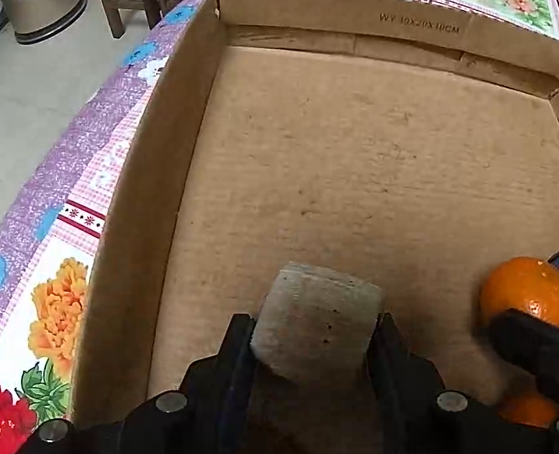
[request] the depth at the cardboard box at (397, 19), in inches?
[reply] I'd say 6.9in.
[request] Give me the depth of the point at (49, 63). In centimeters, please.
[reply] I'd say 136.0cm.
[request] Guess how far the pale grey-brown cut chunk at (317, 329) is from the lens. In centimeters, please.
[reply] About 10.1cm from the camera.
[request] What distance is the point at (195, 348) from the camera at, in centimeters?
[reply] Maybe 12.8cm.
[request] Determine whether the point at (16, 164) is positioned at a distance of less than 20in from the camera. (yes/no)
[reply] no
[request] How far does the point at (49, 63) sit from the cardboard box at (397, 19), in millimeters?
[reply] 1649mm
